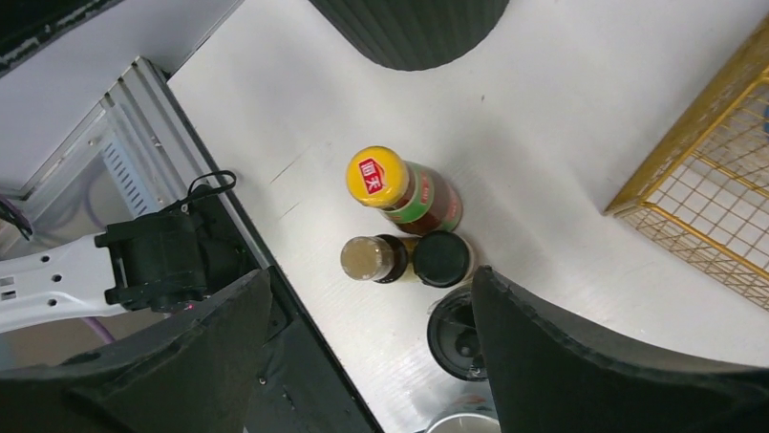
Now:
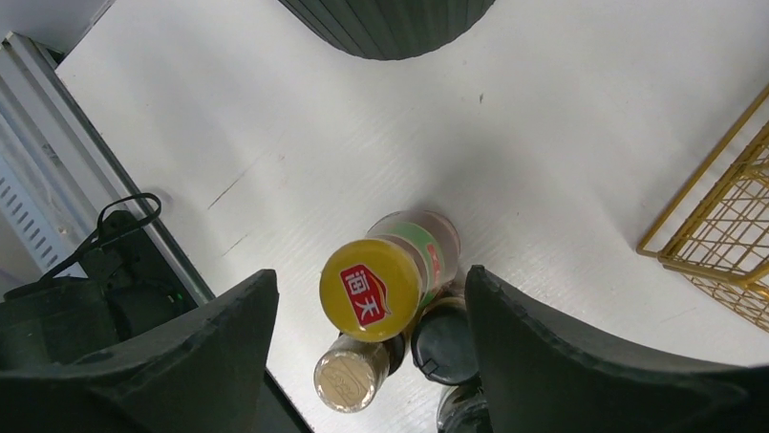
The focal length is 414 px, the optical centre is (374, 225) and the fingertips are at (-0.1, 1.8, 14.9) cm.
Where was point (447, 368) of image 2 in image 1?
[439, 274]
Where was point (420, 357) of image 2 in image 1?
[418, 265]
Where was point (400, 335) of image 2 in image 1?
[403, 246]
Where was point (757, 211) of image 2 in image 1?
[701, 184]
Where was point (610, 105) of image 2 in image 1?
[583, 102]
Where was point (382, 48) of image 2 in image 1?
[407, 61]
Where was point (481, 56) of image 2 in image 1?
[484, 67]
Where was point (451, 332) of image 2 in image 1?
[442, 246]
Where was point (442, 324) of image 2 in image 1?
[436, 241]
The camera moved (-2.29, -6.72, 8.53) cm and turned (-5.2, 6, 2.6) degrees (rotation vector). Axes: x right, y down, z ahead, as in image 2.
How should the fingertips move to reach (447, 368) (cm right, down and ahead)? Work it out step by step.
In image 1: (439, 274)
Lens distortion: small
With the camera's turn undone = (439, 274) rotated by (5.2, -6, -2.6) degrees = (396, 234)
Shift in y = 234 - 368 = -134 px
Pixels from centre = 234 - 225 = 9 px
Depth = (focal length × move down - pixels from centre × move ahead) / shift = (414 × (-6.72) - 9 × 8.53) / (-134) = (-2782.08 - 76.77) / (-134) = -2858.85 / (-134) = 21.3 cm
Right of the camera = (x - centre x) × depth / focal length = (447 - 374) × 21.3 / 414 = 3.8 cm
Down from the camera = (y - centre y) × depth / focal length = (368 - 225) × 21.3 / 414 = 7.4 cm
From the fingertips = (right, down, depth) - fingertips = (3.8, 7.4, 21.3) - (-0.1, 1.8, 14.9) = (3.9, 5.6, 6.4) cm
Between the fingers? no
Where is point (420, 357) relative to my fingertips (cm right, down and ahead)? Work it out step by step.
In image 1: (418, 265)
Lens distortion: small
With the camera's turn undone = (418, 265) rotated by (5.2, -6, -2.6) degrees = (375, 226)
Shift in y = 226 - 357 = -131 px
Pixels from centre = 226 - 225 = 1 px
Depth = (focal length × move down - pixels from centre × move ahead) / shift = (414 × (-6.72) - 1 × 8.53) / (-131) = (-2782.08 - 8.53) / (-131) = -2790.61 / (-131) = 21.3 cm
Right of the camera = (x - centre x) × depth / focal length = (420 - 374) × 21.3 / 414 = 2.4 cm
Down from the camera = (y - centre y) × depth / focal length = (357 - 225) × 21.3 / 414 = 6.8 cm
From the fingertips = (right, down, depth) - fingertips = (2.4, 6.8, 21.3) - (-0.1, 1.8, 14.9) = (2.5, 5.0, 6.4) cm
Between the fingers? no
